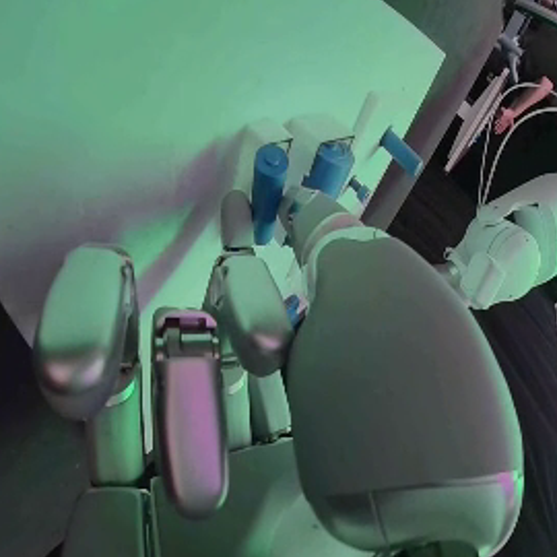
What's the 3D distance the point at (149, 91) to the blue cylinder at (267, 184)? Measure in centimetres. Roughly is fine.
approx. 6 centimetres
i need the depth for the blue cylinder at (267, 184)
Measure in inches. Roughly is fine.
approx. 5 inches
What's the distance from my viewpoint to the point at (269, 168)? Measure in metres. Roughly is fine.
approx. 0.11 metres
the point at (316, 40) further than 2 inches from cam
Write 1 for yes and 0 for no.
1
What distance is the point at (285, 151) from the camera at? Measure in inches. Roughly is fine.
approx. 5 inches
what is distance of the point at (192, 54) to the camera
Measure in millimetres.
approx. 77 millimetres
